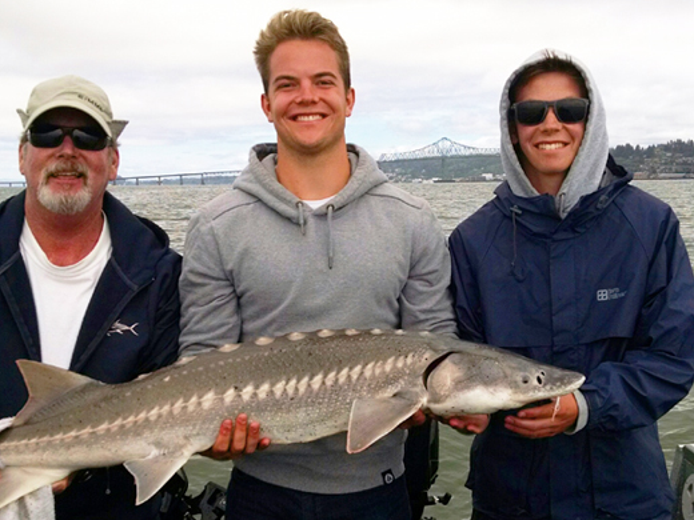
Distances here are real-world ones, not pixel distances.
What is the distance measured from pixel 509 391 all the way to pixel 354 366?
60 centimetres

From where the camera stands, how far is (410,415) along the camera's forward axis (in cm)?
286

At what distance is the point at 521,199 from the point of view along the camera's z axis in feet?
10.3

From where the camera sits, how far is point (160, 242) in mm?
3547

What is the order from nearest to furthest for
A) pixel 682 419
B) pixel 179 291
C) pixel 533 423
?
pixel 533 423, pixel 179 291, pixel 682 419

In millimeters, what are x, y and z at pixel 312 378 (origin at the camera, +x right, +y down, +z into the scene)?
(-131, 456, 2891)

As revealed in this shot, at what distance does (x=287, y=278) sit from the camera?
9.82ft

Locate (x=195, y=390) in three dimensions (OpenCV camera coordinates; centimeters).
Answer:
(-59, 51, 296)

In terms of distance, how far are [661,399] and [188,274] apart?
1.90 meters

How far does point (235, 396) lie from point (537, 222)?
1.40 metres

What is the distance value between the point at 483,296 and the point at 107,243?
169 cm

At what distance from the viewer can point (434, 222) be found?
3184 mm

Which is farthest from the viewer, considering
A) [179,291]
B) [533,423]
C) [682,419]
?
[682,419]

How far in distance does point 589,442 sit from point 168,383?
5.47 ft

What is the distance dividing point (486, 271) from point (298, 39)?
1212 mm

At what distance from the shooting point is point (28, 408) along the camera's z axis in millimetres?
2971

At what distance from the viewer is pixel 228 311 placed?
10.2 feet

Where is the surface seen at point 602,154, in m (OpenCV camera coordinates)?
(1.07, -0.44, 3.13)

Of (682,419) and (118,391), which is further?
(682,419)

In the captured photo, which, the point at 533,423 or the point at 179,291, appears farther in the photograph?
the point at 179,291

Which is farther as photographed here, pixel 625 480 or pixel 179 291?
pixel 179 291

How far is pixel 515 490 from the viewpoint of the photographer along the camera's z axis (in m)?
2.93

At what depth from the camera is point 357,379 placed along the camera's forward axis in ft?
9.53
